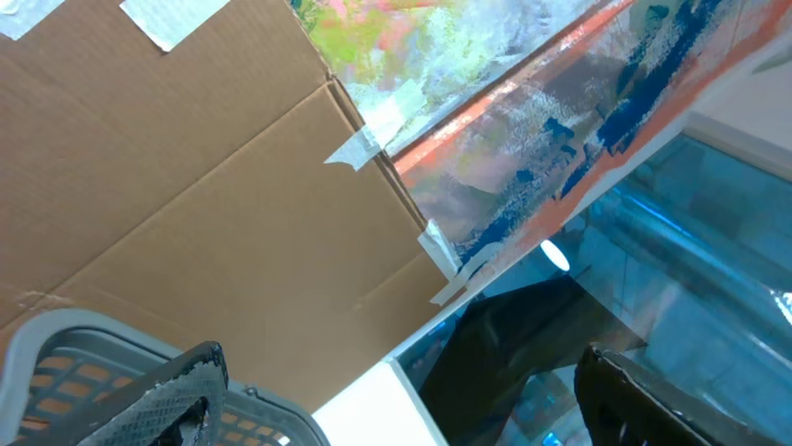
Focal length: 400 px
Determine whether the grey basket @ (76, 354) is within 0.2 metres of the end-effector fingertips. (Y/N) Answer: N
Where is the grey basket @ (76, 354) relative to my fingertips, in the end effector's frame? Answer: left by 0.291 metres, then down by 0.192 metres, then forward by 0.198 metres
